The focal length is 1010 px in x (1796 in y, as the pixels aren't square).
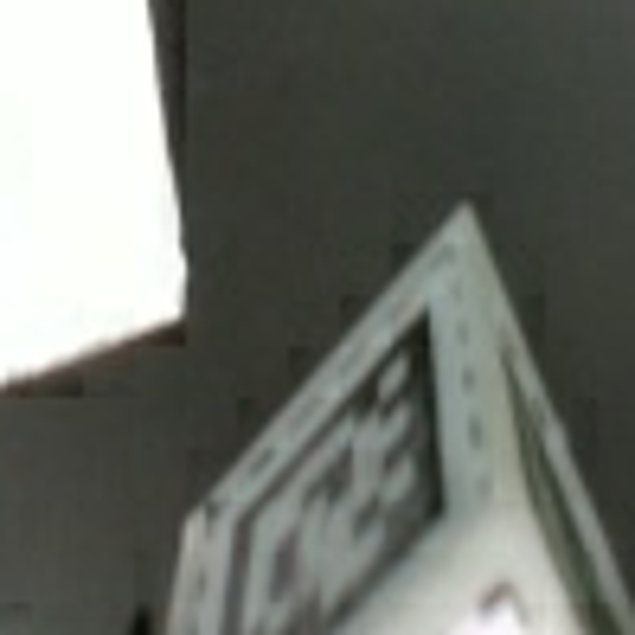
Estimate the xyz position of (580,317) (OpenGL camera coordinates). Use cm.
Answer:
(3.9, 0.0, -15.0)

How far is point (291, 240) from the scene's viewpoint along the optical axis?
147 millimetres

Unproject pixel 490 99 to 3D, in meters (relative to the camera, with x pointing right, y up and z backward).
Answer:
(0.025, 0.018, -0.144)

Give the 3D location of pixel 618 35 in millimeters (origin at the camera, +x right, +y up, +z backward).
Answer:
(43, 23, -143)

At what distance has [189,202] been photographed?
0.146 meters

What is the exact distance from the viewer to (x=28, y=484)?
153 millimetres

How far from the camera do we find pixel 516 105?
0.144 metres

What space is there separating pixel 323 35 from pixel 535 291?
3.8 cm

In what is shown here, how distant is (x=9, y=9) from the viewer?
5.52 inches

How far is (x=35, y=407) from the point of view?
5.95 inches

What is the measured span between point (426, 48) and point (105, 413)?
0.056 m

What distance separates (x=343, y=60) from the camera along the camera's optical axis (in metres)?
0.143

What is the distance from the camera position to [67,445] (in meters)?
0.152

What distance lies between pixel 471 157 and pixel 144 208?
0.047 metres

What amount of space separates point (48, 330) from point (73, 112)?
1.9cm

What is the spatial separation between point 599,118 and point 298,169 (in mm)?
44

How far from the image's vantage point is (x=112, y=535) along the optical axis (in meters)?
0.155

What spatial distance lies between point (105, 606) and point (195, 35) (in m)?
0.051
